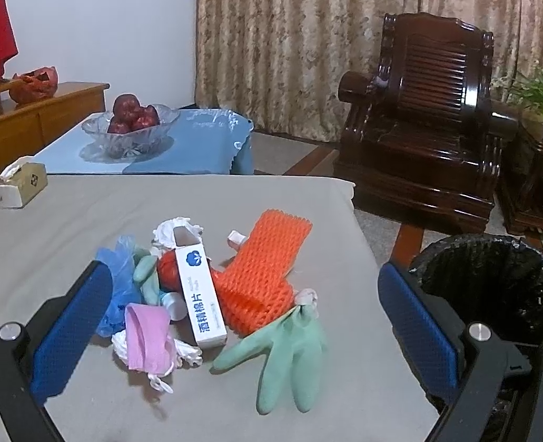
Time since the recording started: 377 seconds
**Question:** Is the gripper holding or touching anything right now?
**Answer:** No, nothing

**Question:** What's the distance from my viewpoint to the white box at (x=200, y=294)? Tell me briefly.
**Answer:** 31.1 centimeters.

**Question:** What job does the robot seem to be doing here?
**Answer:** Possibly sorting or picking up items

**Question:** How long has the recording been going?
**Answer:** 377 seconds

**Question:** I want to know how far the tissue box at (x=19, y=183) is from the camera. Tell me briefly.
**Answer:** About 51.6 centimeters from the camera.

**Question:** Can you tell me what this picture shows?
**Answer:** An open gripper faces a grey table with a pile of colourful crumpled items and a slim white box, with a bowl of dark red fruit, a dark wooden armchair and a black bin-like container around it.

